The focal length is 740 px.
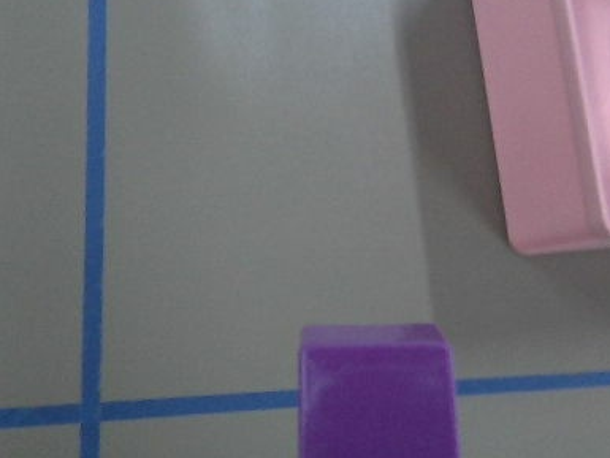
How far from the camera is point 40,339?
15.26 inches

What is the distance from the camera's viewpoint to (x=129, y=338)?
15.80 inches

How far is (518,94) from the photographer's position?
46.1cm

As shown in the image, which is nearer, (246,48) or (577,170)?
(577,170)

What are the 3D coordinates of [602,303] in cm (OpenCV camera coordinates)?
(20.5, 5.1, 50.2)

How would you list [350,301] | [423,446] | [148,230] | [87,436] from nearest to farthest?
1. [423,446]
2. [87,436]
3. [148,230]
4. [350,301]

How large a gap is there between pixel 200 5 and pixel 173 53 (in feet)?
0.12

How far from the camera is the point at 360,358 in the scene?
5.40 inches

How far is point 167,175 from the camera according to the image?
42.6 cm

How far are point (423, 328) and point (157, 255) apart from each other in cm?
29.0

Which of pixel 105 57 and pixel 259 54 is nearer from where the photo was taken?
pixel 105 57

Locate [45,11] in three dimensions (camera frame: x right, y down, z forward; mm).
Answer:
(-146, -122, 422)

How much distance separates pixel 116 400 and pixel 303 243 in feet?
0.45

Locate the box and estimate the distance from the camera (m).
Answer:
(533, 122), 0.448 m

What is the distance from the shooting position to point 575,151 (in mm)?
409

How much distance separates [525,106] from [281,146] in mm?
153

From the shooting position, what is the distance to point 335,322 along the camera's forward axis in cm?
43.9

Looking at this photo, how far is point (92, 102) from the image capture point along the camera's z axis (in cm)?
42.0
